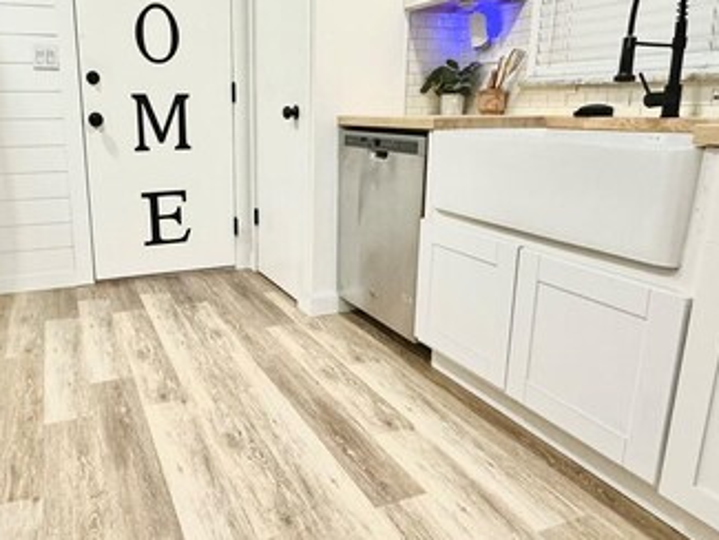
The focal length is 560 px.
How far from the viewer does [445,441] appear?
1.78 meters

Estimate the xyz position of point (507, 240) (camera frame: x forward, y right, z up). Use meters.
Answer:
(1.77, 0.41, 0.10)

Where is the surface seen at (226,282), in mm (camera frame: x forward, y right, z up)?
(3147, -787, -62)

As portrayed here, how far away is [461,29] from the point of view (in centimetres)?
263

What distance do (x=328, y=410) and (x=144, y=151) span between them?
189 cm

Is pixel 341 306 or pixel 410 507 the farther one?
pixel 341 306

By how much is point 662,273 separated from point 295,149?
5.61 feet

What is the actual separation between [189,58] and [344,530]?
99.2 inches

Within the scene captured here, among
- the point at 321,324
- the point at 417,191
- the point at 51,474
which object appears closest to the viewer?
the point at 51,474

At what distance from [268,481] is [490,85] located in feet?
5.98

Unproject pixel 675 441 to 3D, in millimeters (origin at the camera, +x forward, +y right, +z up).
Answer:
(1399, 666, -368)

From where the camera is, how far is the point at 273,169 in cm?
294

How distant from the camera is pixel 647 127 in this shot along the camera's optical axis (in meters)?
1.41

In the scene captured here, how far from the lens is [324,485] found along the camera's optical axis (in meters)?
1.53

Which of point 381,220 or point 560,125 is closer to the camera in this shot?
point 560,125

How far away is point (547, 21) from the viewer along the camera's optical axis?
2.34 metres

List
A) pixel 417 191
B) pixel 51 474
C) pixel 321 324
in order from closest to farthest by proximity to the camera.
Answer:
pixel 51 474, pixel 417 191, pixel 321 324

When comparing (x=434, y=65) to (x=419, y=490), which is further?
(x=434, y=65)

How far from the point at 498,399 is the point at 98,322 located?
68.6 inches

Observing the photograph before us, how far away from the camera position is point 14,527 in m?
1.26

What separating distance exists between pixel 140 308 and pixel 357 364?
1.16 m

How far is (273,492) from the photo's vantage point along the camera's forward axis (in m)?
1.48

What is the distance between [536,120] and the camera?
177 cm
